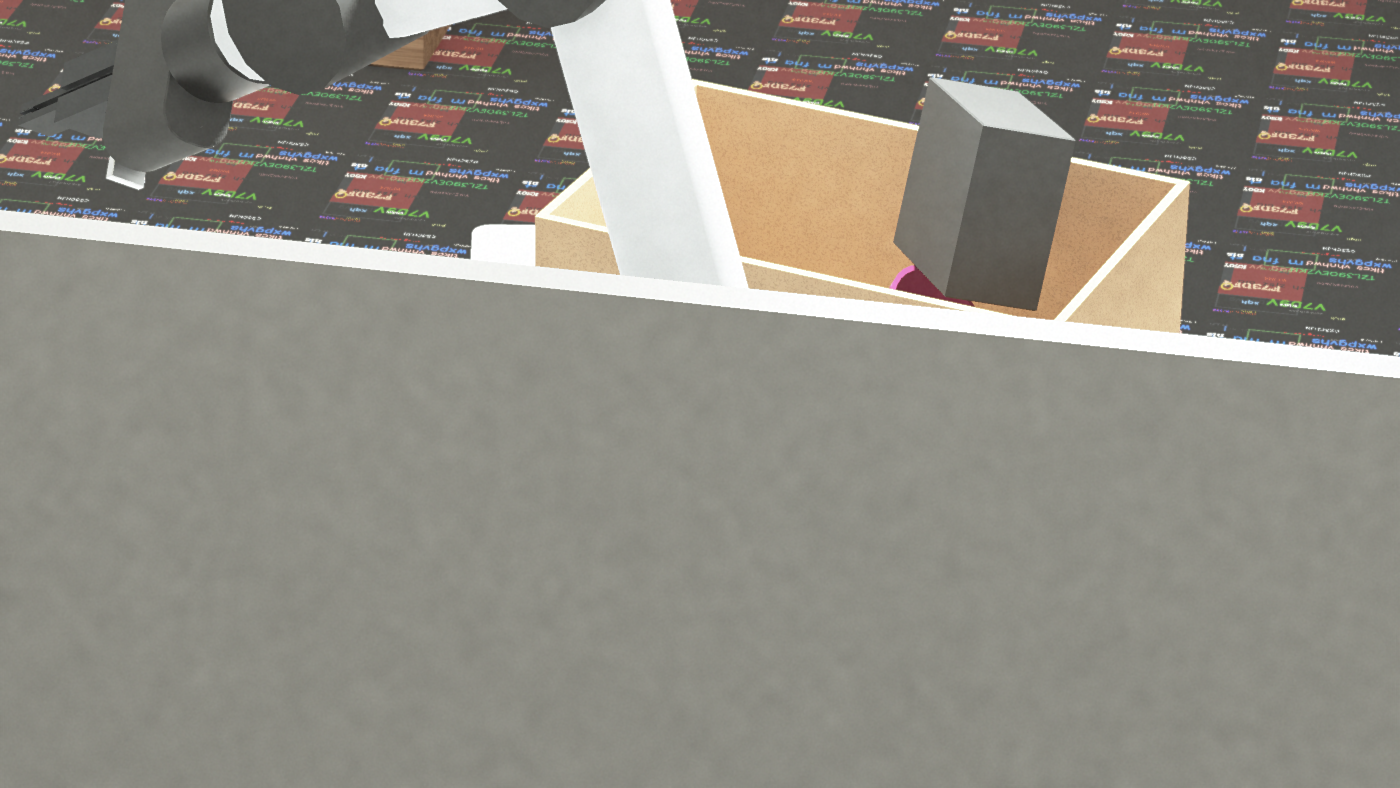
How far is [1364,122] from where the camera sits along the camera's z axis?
4952 mm

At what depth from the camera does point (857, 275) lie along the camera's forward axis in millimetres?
2918

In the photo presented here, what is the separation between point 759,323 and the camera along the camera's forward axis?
228.1cm

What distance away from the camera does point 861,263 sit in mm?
2914

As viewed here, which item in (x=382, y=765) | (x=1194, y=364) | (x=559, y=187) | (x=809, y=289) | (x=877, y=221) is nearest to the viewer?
(x=1194, y=364)

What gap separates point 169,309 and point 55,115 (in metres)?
0.398

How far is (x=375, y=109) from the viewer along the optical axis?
4941mm

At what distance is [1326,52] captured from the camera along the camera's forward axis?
5.098 m

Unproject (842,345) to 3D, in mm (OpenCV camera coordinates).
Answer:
(63, -22, 2278)

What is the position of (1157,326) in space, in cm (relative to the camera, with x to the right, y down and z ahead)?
(25.0, -3.7, 280.9)

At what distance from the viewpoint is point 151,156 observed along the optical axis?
2.630 metres

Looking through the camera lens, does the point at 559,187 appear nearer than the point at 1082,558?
No

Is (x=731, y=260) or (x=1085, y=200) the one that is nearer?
(x=731, y=260)

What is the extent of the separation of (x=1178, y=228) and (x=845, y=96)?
2.192 m

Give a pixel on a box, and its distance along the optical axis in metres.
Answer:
(983, 194), 2.704 metres

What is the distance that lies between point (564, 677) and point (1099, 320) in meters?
0.456

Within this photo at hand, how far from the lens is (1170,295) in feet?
9.248

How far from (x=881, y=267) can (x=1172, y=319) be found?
0.178m
